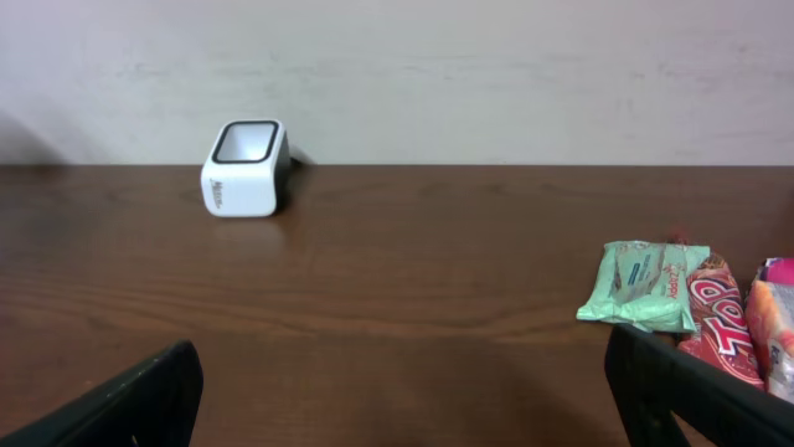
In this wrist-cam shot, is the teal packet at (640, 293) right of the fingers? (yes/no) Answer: yes
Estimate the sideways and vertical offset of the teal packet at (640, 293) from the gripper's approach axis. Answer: Shift 19.5 cm right and 11.2 cm down.
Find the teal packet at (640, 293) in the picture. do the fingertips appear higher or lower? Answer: The fingertips are lower in the picture.
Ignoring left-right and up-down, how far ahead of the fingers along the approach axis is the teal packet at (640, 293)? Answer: 19.4 cm ahead.
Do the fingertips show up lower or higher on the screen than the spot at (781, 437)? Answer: In the picture, the fingertips appear higher than the spot at (781, 437).
